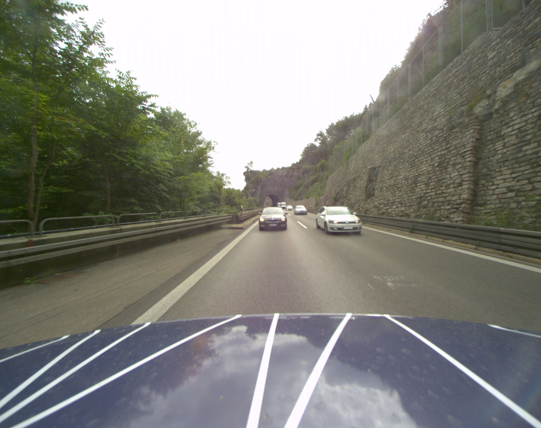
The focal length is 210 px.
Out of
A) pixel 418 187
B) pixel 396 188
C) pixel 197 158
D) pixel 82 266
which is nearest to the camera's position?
pixel 82 266

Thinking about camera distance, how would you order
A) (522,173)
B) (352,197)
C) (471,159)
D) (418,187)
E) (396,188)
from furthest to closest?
1. (352,197)
2. (396,188)
3. (418,187)
4. (471,159)
5. (522,173)

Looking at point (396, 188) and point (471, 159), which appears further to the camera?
point (396, 188)

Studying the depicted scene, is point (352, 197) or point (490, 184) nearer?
point (490, 184)

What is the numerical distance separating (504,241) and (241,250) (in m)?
8.04

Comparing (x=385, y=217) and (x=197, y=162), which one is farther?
(x=197, y=162)

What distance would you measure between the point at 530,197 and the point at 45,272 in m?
13.0

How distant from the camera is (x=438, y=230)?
836 cm

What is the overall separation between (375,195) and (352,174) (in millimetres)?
9169

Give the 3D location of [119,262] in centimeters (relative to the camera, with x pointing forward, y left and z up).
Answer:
(685, 466, -149)

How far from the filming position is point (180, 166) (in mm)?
17678

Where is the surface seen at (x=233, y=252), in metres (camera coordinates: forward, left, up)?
(7.86, 1.32, -1.39)

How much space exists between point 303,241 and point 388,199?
25.4 ft

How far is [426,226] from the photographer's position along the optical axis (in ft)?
29.8

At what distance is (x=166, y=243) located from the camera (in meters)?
9.14

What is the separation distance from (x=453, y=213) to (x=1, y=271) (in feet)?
42.9

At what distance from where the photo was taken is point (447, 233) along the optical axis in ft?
25.7

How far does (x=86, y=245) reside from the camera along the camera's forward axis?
567 centimetres

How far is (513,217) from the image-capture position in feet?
20.6

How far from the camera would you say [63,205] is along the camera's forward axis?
1071 centimetres

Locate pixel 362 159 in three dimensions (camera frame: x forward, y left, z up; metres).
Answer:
(21.87, -9.61, 5.70)

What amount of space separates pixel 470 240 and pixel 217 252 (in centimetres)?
865

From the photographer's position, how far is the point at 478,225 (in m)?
7.52
